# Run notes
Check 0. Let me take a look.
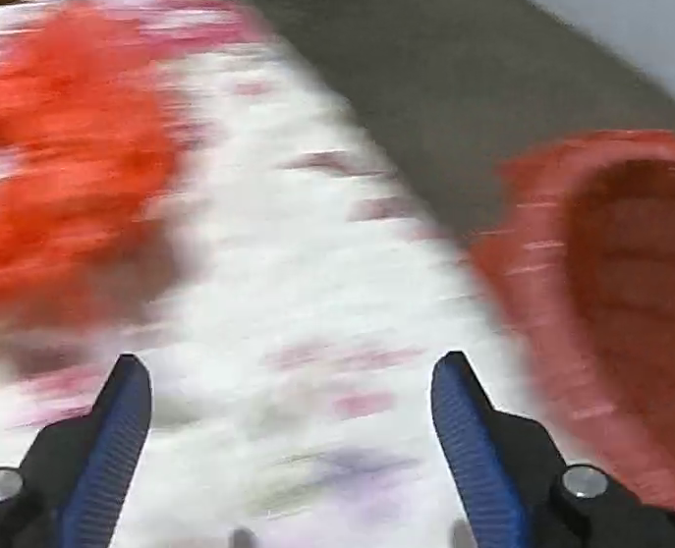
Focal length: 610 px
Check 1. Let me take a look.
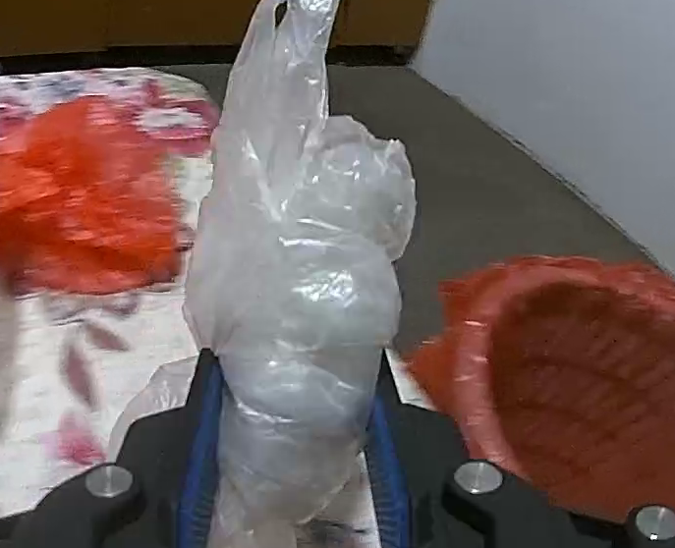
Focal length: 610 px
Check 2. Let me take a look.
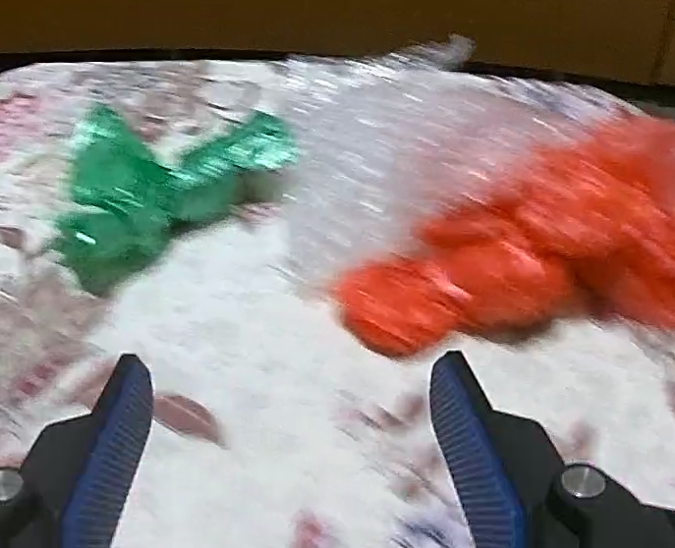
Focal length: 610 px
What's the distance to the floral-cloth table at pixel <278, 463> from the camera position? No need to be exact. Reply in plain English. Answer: Measured from the camera, the floral-cloth table at pixel <278, 463> is 8 in away.
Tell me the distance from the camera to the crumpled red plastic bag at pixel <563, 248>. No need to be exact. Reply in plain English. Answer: The crumpled red plastic bag at pixel <563, 248> appears at a camera distance of 10 in.
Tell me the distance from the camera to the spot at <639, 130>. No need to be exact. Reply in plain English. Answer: In camera coordinates, the spot at <639, 130> has a depth of 12 in.
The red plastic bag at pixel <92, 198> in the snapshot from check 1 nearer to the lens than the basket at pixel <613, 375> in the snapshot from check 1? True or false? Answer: true
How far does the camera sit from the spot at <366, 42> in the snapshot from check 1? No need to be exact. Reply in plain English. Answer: Measured from the camera, the spot at <366, 42> in the snapshot from check 1 is 80 in away.
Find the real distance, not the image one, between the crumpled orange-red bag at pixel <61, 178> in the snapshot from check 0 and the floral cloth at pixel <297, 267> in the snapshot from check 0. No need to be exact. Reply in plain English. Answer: distance from the crumpled orange-red bag at pixel <61, 178> in the snapshot from check 0 to the floral cloth at pixel <297, 267> in the snapshot from check 0 is roughly 4 in
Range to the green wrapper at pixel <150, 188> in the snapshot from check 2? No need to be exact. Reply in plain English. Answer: From where the picture was taken, the green wrapper at pixel <150, 188> in the snapshot from check 2 is about 11 in away.
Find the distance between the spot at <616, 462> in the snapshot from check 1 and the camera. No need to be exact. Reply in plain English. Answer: The spot at <616, 462> in the snapshot from check 1 has a depth from the camera of 19 in.
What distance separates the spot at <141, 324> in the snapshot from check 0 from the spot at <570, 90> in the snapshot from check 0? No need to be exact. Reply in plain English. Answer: The real-world distance between the spot at <141, 324> in the snapshot from check 0 and the spot at <570, 90> in the snapshot from check 0 is approximately 57 in.
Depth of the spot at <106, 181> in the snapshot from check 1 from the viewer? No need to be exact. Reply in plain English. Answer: The estimated depth of the spot at <106, 181> in the snapshot from check 1 from the camera is 12 in.
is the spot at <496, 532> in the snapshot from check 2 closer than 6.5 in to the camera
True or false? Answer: true
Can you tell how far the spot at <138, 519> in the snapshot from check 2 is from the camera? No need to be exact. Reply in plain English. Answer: From where the picture was taken, the spot at <138, 519> in the snapshot from check 2 is about 7 in away.
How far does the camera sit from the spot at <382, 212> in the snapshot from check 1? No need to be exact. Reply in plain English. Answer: From the lens, the spot at <382, 212> in the snapshot from check 1 is about 5 in away.
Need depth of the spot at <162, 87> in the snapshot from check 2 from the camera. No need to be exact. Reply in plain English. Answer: The spot at <162, 87> in the snapshot from check 2 is at a depth of 16 in.
